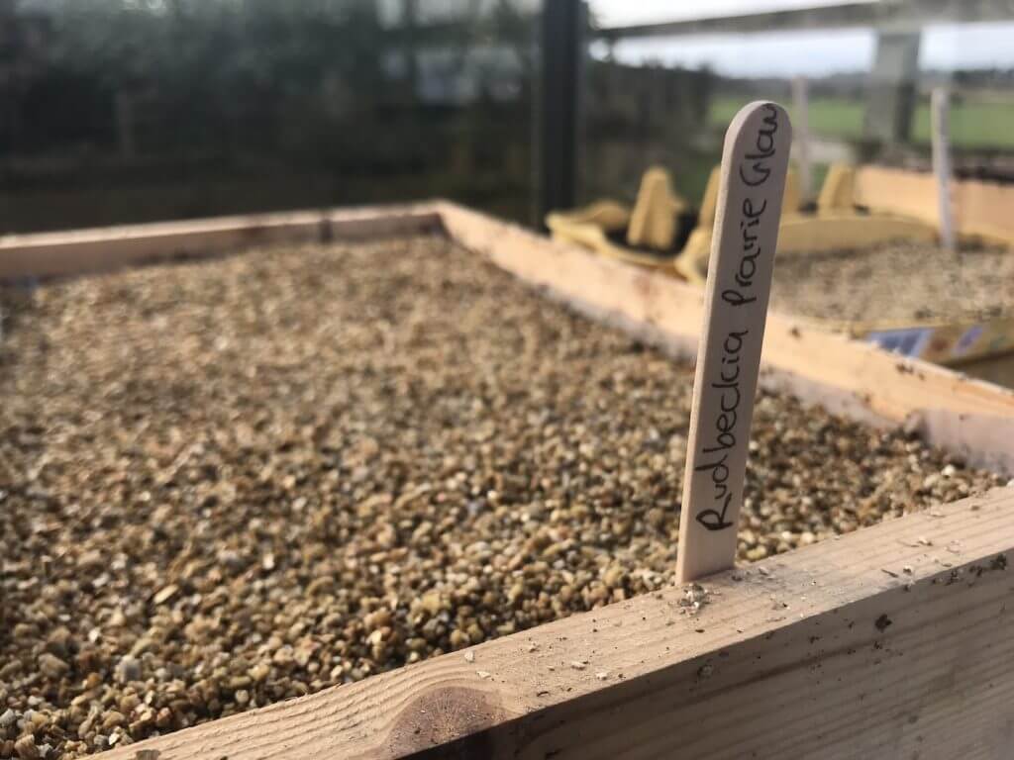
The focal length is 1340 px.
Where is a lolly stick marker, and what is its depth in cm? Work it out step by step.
Location: (733, 336)
Edges: (701, 576), (761, 101)
Size in pixels = √((761 - 701)² + (576 - 101)²) = 479 px
Real size ≈ 8.6 cm
Distance from the camera = focal length × real size / size in pixels = 1340 × 8.6 / 479 = 24.1 cm
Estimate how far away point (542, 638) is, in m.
0.240
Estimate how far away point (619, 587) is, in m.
0.314
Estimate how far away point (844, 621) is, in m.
0.243
